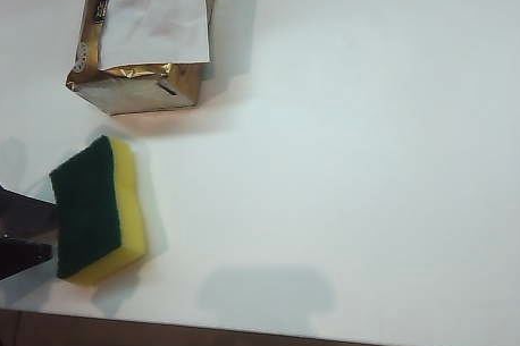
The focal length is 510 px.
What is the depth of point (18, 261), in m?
0.37
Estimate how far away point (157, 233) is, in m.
0.41
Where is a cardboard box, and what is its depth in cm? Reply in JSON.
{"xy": [150, 86], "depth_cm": 40.2}
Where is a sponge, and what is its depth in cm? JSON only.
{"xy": [102, 239], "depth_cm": 39.7}
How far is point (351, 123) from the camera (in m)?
0.36
